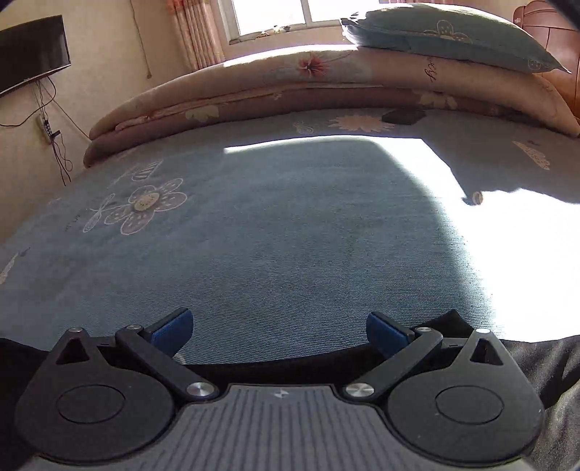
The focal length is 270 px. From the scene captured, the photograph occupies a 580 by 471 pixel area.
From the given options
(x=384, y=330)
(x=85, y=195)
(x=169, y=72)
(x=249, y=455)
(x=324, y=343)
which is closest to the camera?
(x=249, y=455)

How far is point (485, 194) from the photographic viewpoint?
27.0cm

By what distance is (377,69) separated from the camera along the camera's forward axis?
56.9 centimetres

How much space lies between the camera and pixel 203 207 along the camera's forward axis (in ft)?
1.167

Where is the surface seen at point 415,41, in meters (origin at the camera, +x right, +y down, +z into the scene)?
(0.347, -0.541, 0.481)

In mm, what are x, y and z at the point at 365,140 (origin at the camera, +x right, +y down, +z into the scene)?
(152, -199, 448)

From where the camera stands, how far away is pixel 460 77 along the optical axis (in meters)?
0.497

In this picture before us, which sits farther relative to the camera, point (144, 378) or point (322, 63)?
point (322, 63)

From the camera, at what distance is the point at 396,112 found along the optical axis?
588mm

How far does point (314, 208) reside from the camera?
30.5 centimetres

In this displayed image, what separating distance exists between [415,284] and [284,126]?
526 mm

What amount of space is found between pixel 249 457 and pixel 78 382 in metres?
0.048

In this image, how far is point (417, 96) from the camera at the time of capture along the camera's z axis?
1.955 feet

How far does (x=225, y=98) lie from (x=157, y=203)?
1.753ft

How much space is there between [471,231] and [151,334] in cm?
28.8

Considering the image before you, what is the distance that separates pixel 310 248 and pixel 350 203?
86 millimetres

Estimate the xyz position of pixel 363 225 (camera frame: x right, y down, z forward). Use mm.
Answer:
(85, -25, 270)

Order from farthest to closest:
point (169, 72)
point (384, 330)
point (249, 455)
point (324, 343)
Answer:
point (169, 72) > point (324, 343) > point (384, 330) > point (249, 455)

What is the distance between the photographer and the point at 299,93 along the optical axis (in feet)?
2.247

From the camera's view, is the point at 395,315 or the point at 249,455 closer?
the point at 249,455

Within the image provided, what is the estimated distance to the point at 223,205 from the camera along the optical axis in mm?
350

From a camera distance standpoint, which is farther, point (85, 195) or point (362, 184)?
point (85, 195)

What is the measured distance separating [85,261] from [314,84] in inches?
27.62
